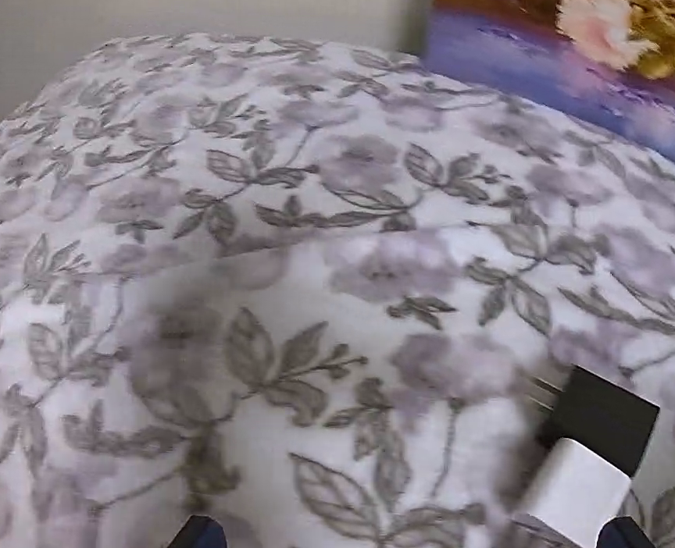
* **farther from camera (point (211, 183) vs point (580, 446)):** Point (211, 183).
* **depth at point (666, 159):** 353 millimeters.
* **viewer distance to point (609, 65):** 343 millimeters.
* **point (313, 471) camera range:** 212 millimeters.
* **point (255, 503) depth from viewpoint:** 204 millimeters.
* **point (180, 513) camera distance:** 203 millimeters.
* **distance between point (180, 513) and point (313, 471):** 70 millimeters.
